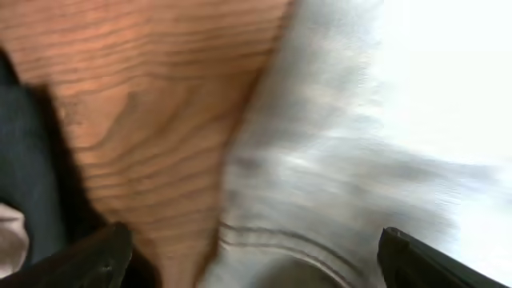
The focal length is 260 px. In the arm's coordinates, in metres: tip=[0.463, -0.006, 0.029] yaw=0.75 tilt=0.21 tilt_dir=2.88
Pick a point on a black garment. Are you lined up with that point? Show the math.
Black garment: at (27, 176)
Where the gripper would land: (263, 193)
Gap right in the picture ≈ -0.105 m
Gap up in the picture ≈ 0.012 m
Picture right, in the arm's axes = (cos(yaw), sin(yaw)) = (cos(0.75), sin(0.75)) = (0.732, 0.682)
Picture up, in the arm's axes = (-sin(yaw), cos(yaw)) = (-0.682, 0.732)
Move = gap right × picture right + gap up × picture up = -0.105 × (0.732, 0.682) + 0.012 × (-0.682, 0.732) = (-0.085, -0.063) m
Target = tip + move = (0.463, -0.006) + (-0.085, -0.063) = (0.378, -0.069) m
Length of the move = √((-0.085)² + (-0.063)²) = 0.106 m
Lined up (within 0.02 m)? 0.106 ≥ 0.02, so no
